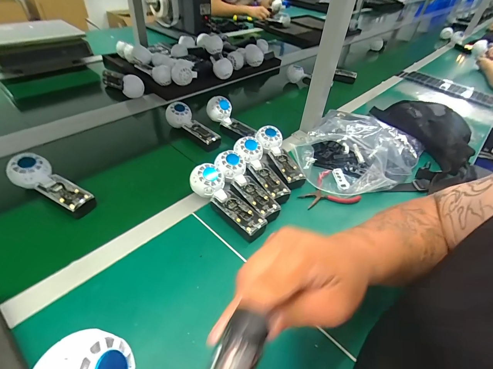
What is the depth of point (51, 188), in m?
0.45
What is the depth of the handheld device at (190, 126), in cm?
66.9
